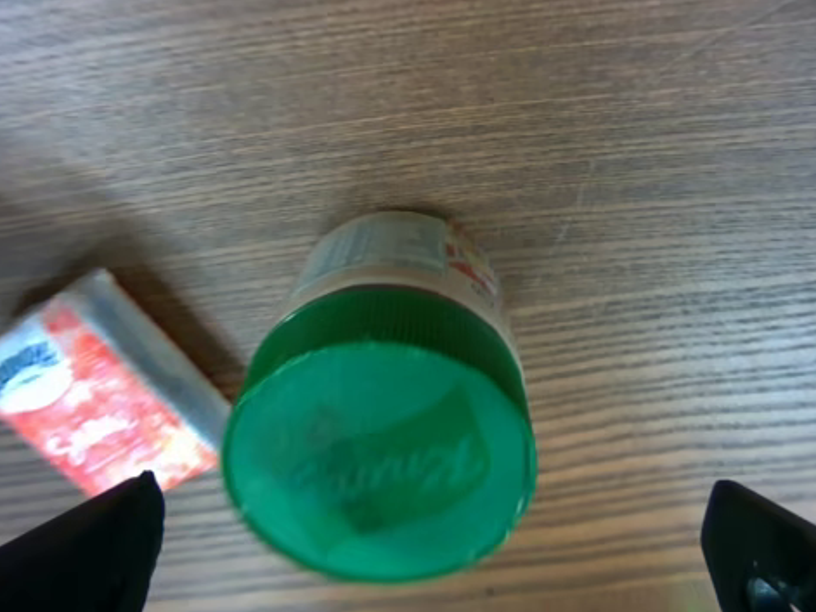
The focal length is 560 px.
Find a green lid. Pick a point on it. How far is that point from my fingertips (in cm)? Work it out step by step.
Where the fingertips would meet: at (431, 507), depth ≈ 9.5 cm
Green lid: at (378, 448), depth ≈ 11.3 cm
Ahead = object depth - fingertip depth = 11.3 - 9.5 = 1.8 cm
Right of the fingertips ≈ -1.1 cm
Down from the fingertips ≈ -0.5 cm
Distance = sqrt(ahead^2 + right^2 + down^2) = sqrt(1.8^2 + (-1.1)^2 + (-0.5)^2) = 2.2 cm
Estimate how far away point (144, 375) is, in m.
0.177
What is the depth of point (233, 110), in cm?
16.4
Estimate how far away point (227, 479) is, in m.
0.116
